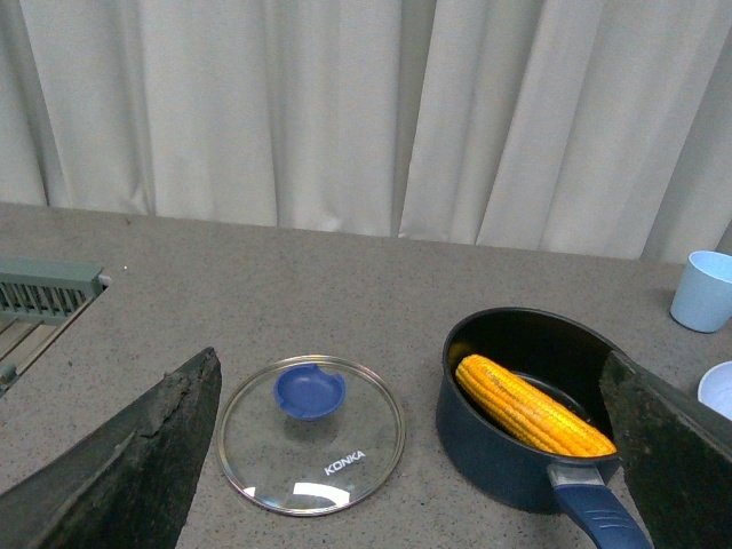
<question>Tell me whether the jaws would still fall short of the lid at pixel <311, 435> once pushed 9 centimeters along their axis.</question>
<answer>Yes</answer>
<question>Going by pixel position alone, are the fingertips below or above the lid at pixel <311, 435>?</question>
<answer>Above</answer>
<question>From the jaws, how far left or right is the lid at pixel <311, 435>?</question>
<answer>5.9 centimeters left</answer>
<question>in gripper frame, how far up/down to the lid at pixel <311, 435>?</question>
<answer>25.9 centimeters down</answer>
